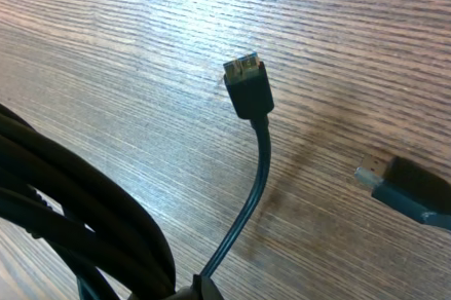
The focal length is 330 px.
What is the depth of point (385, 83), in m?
0.136
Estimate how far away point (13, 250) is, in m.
0.346
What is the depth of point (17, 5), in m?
0.263
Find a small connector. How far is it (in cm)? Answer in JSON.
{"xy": [247, 78], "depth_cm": 11.5}
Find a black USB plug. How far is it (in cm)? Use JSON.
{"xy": [409, 188], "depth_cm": 12.9}
